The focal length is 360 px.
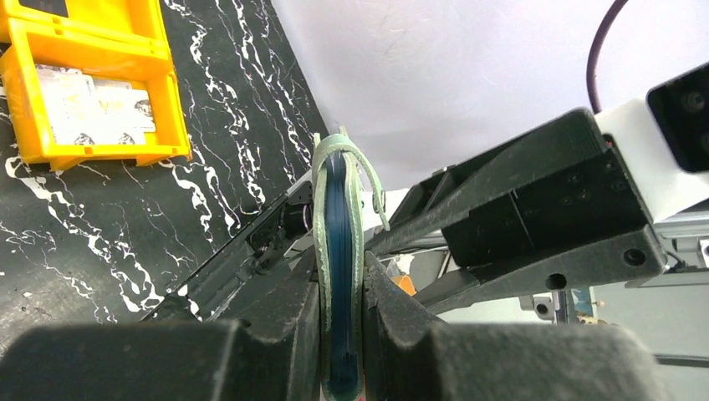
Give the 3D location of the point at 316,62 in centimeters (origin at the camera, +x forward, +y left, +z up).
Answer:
(77.0, 6.7, 30.3)

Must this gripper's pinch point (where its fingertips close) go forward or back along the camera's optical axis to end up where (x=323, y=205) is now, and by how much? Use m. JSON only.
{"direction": "back", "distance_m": 0.034}

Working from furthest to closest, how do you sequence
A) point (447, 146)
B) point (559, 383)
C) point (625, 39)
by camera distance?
point (447, 146)
point (625, 39)
point (559, 383)

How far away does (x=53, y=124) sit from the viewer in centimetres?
35.4

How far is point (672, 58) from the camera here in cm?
53.2

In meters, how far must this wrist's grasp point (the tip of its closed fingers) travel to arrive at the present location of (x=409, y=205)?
0.07

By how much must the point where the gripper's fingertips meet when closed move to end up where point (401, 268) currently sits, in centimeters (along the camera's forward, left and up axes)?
(84.6, -15.0, -16.0)

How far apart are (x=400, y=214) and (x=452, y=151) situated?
0.59 m

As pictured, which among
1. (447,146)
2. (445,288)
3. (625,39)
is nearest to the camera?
(445,288)

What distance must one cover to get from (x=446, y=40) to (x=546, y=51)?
0.17 m

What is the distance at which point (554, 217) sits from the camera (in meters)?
0.18

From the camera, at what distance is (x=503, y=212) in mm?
197

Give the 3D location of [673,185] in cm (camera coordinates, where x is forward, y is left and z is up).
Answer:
(16.6, -15.2, 0.8)

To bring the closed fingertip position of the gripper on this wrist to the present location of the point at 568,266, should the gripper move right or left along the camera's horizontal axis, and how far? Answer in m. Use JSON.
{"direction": "right", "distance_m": 0.105}

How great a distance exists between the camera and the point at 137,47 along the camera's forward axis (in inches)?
15.26

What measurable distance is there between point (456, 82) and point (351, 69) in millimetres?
215

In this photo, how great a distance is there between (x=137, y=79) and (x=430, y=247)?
0.67m

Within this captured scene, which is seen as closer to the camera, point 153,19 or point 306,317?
point 306,317

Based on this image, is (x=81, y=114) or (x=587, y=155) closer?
(x=587, y=155)

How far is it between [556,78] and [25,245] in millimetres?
763

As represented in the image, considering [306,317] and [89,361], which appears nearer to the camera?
[89,361]

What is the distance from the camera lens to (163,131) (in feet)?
1.52

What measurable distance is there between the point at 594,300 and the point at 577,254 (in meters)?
3.15

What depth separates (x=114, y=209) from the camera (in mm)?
419

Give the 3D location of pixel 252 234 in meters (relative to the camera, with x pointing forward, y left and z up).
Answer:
(0.584, 0.155, -0.049)

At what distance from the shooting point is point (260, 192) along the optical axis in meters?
0.62

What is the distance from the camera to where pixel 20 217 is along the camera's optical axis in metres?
0.35
